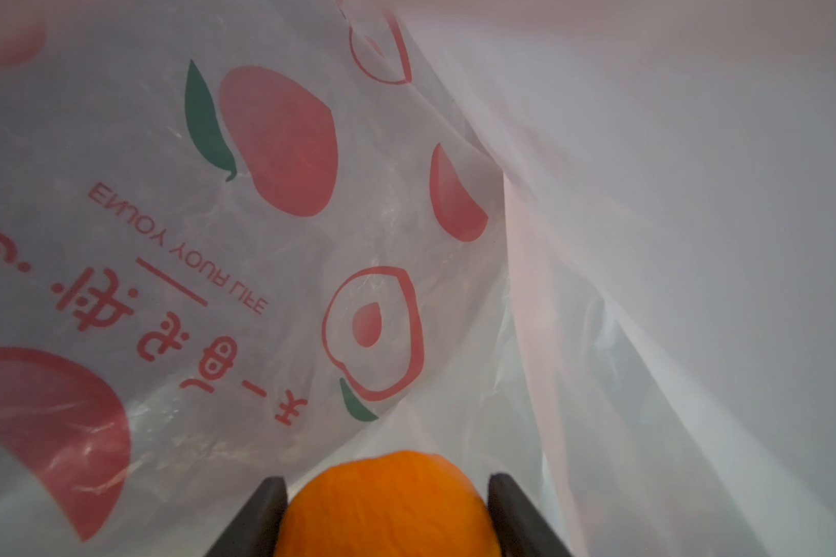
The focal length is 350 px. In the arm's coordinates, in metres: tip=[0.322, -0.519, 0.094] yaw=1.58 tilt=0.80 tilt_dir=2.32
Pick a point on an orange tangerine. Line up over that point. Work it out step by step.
Orange tangerine: at (387, 530)
Spot straight below the gripper: (376, 497)
Error right in the image: about -0.013 m, ignoring height (the point only appears right of the landing spot because of the viewpoint)
Error up in the image: about 0.005 m, ignoring height (the point only appears below the landing spot because of the viewpoint)
Image right, in the arm's axes = (cos(yaw), sin(yaw)) = (cos(1.58), sin(1.58)) = (-0.009, 1.000)
Image up, in the arm's axes = (-sin(yaw), cos(yaw)) = (-1.000, -0.009)
Move = error right * image right + error up * image up = -0.013 * (-0.009, 1.000) + 0.005 * (-1.000, -0.009) = (-0.005, -0.013) m
Goal = tip + move = (0.322, -0.519) + (-0.005, -0.013) = (0.317, -0.532) m
Distance to move = sqrt((-0.005)^2 + (-0.013)^2) = 0.014 m
Already lined up (within 0.02 m)? 0.014 < 0.02, so yes
